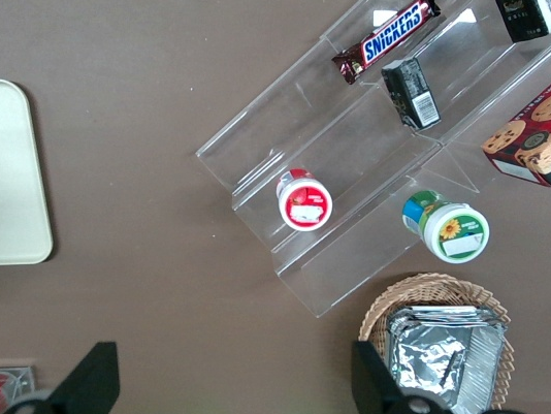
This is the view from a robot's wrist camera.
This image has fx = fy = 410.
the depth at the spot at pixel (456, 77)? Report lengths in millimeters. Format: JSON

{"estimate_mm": 547}

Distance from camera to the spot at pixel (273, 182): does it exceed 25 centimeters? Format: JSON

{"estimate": true}

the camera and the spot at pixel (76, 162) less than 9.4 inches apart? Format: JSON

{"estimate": false}

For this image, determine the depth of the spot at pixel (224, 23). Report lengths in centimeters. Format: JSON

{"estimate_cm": 51.0}

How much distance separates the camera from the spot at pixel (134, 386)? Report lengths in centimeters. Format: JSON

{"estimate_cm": 65.3}

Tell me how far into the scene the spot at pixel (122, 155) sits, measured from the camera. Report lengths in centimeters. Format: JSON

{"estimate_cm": 54.9}

